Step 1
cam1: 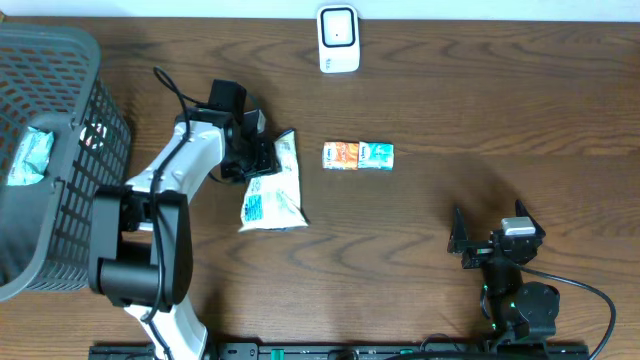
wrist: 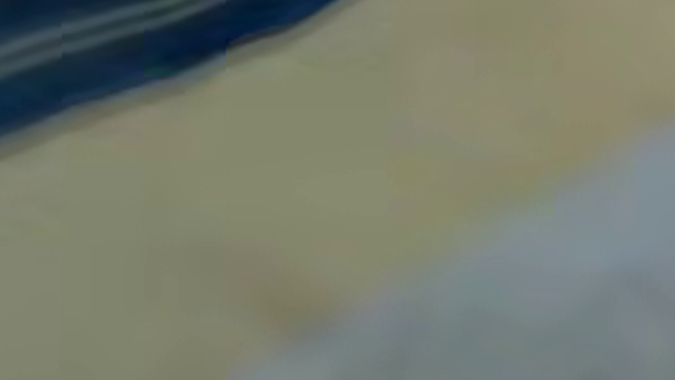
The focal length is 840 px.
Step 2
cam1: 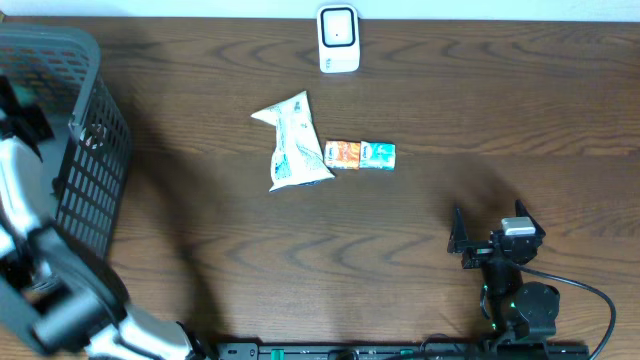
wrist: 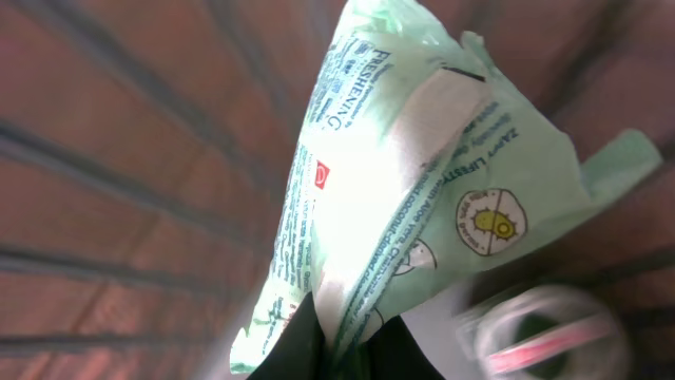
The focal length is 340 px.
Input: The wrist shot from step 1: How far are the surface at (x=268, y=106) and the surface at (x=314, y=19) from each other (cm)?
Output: Around 1.2 centimeters, point to point.
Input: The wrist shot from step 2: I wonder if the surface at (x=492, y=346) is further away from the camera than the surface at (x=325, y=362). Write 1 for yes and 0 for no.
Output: 1
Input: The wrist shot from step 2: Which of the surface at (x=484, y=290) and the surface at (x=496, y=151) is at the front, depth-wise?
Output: The surface at (x=496, y=151), by the look of it.
